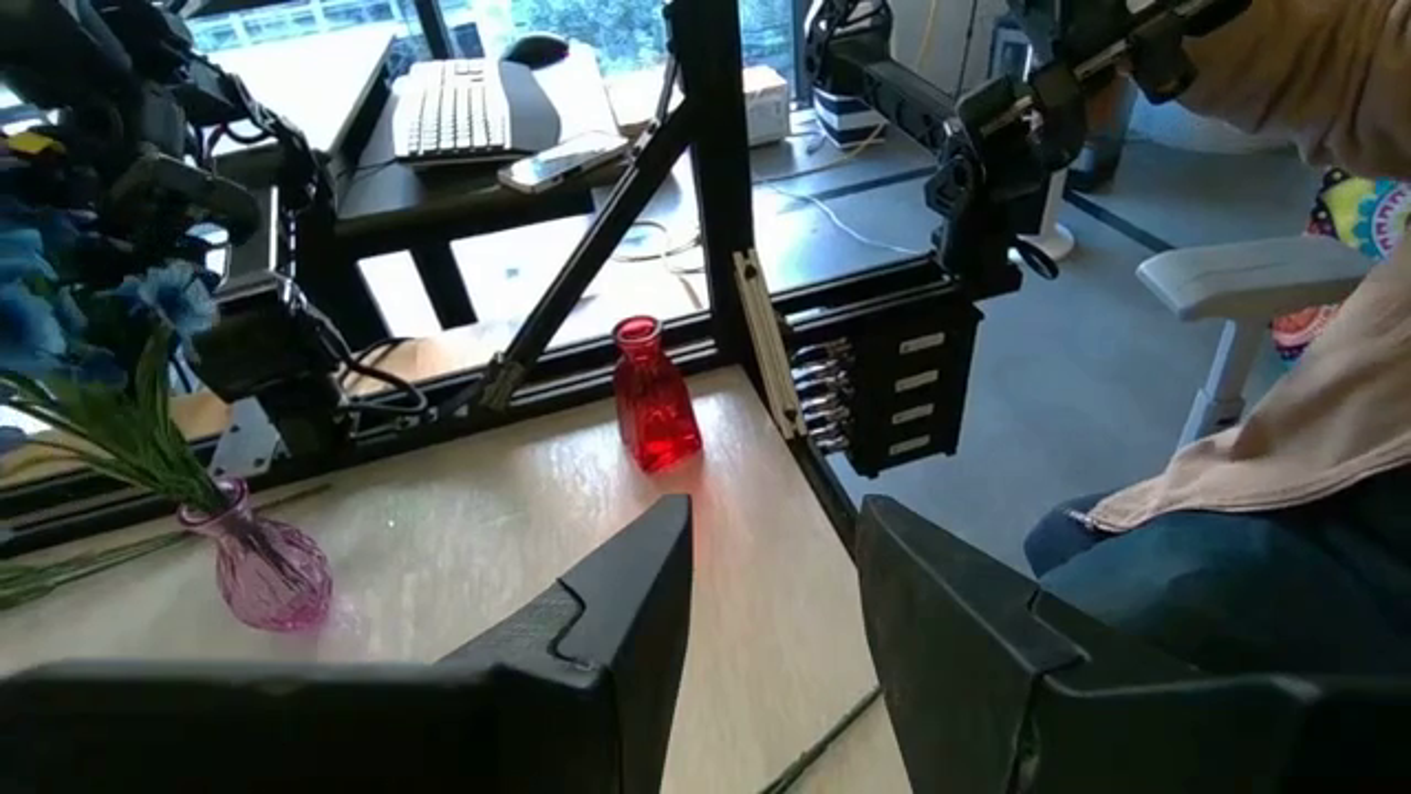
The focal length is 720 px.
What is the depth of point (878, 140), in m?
3.090
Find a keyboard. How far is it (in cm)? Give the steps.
Position in the image: (468, 100)
Endpoints: (398, 113), (510, 109)
Apparent span = sqrt((510 - 398)**2 + (113 - 109)**2) = 112 px
Actual span ~ 15.7 cm
Distance from the camera = focal length * actual span / apparent span = 720 * 15.7 / 112 = 100.9 cm
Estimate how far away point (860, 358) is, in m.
0.686
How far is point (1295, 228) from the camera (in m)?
2.571
